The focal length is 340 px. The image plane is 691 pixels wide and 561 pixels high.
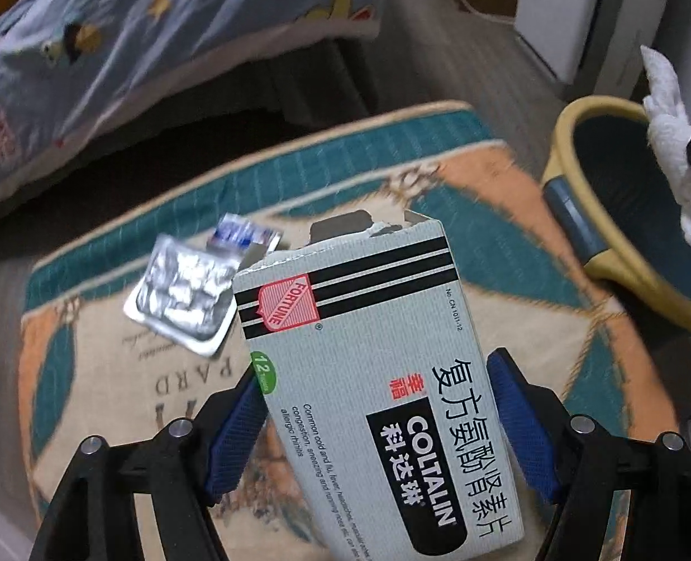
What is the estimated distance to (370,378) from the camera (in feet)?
0.327

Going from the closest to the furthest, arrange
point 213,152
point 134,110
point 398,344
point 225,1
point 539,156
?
point 398,344
point 225,1
point 134,110
point 539,156
point 213,152

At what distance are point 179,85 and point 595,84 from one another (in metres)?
0.876

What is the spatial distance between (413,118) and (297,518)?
1.030 feet

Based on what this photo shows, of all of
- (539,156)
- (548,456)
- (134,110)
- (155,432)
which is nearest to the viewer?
(548,456)

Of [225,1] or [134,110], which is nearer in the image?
[225,1]

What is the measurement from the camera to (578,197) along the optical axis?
0.612 ft

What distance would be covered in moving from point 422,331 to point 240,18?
0.376 m

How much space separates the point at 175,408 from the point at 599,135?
44.2 cm

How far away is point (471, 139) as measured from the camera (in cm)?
25.8

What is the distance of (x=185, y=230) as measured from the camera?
257 millimetres

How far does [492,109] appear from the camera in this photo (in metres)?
0.630

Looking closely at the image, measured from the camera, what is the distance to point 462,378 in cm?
9.9

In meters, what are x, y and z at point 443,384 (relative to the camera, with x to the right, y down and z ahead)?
(0.029, 0.032, 0.099)

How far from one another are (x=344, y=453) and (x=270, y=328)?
45 mm

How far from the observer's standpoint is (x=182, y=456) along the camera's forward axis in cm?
6.7

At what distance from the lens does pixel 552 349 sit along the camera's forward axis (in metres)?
0.176

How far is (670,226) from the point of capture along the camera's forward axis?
27.7 cm

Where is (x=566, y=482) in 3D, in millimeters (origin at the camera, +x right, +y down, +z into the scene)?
(47, 45, 54)

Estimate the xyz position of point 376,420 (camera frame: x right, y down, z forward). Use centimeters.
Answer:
(0.9, 4.2, 9.8)

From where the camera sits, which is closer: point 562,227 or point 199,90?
point 562,227

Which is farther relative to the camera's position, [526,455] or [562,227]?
[562,227]

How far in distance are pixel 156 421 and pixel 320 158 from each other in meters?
0.235
